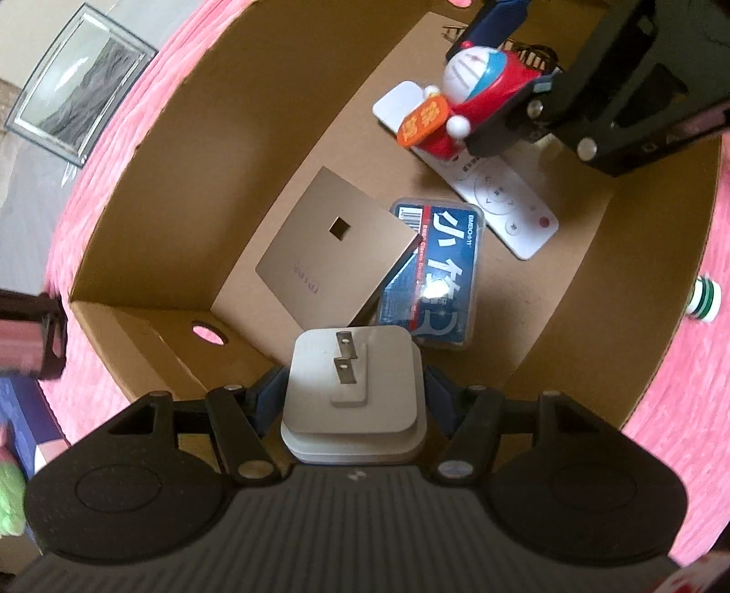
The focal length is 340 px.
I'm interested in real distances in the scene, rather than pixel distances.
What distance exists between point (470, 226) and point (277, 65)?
0.466 ft

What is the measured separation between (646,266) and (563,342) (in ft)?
0.204

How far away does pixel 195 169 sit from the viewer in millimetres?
160

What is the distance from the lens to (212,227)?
0.201 meters

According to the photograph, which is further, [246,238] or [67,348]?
[67,348]

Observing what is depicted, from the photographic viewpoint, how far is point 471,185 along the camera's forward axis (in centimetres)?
19.6

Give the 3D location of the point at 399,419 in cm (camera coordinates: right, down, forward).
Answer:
(1.6, 4.8, 11.9)

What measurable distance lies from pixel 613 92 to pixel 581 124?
18mm

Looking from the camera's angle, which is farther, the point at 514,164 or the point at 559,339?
the point at 514,164

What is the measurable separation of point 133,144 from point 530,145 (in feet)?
1.298

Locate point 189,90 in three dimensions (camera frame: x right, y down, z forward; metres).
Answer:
(-0.078, -0.093, 0.125)

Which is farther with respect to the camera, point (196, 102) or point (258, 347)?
point (258, 347)

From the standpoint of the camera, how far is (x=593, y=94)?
72 mm

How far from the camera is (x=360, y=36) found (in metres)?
0.191

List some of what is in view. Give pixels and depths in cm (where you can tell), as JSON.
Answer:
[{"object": "gold square plate", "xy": [337, 246], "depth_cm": 19.8}, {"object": "clear blue-labelled case", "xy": [434, 273]}, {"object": "white plug adapter", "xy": [351, 392], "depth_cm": 12.7}, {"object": "open cardboard box", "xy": [151, 151], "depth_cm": 12.9}, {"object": "white remote control", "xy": [502, 200], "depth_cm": 19.1}]

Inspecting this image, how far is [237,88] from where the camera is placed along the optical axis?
0.147 m

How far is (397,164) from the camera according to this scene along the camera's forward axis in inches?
8.73

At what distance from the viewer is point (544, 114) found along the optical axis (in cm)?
8.8
